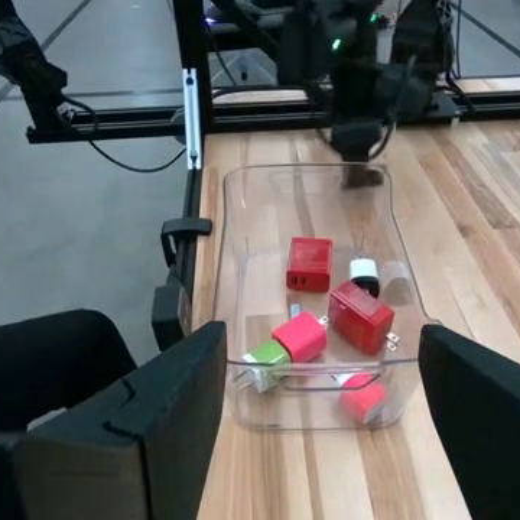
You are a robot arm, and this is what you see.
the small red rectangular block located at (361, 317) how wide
6.1 cm

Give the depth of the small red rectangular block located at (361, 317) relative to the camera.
41.5 cm

